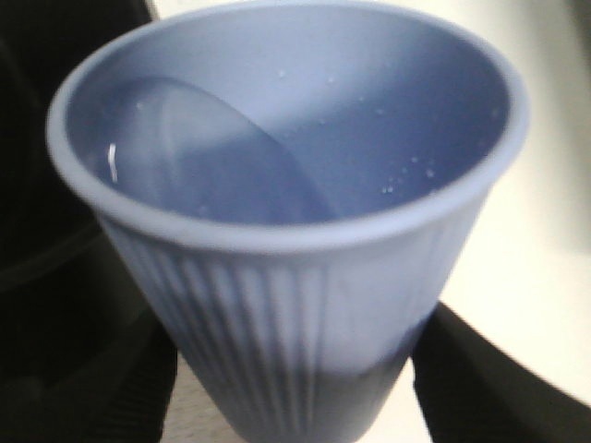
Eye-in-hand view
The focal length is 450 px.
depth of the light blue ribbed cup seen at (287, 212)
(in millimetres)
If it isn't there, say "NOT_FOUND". 141
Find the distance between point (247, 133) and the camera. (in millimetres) 123
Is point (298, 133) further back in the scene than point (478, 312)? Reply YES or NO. NO
